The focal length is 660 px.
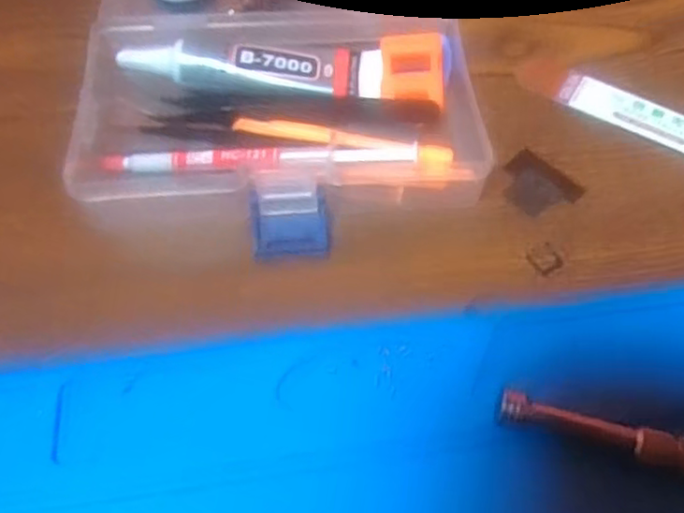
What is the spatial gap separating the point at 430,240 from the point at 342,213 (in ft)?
0.11

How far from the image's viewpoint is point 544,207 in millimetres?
245

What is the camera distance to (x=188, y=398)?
206mm

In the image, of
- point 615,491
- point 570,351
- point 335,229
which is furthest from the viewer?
point 335,229

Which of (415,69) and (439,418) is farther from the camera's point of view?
(415,69)

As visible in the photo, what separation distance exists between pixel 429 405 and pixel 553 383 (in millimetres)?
40

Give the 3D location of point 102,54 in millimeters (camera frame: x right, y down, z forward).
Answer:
(-93, -79, 263)

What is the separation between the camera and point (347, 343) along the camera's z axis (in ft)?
0.70

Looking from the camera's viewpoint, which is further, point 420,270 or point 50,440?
point 420,270

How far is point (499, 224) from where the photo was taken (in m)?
0.24

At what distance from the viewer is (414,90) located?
0.26 meters

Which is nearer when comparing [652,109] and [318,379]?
[318,379]

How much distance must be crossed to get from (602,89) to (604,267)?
8.9cm

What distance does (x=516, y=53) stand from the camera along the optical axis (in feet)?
0.95

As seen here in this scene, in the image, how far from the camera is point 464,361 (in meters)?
0.21

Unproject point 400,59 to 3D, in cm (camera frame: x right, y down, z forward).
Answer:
(2.4, -7.9, 26.3)

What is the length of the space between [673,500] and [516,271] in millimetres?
86

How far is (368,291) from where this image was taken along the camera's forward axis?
225 mm

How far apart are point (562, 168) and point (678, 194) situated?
1.78 inches

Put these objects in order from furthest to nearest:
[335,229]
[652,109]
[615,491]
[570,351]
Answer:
1. [652,109]
2. [335,229]
3. [570,351]
4. [615,491]

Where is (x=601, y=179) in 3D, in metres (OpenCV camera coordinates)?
(0.101, -0.030, 0.252)

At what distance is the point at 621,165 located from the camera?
10.03 inches

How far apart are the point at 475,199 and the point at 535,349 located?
0.205 feet
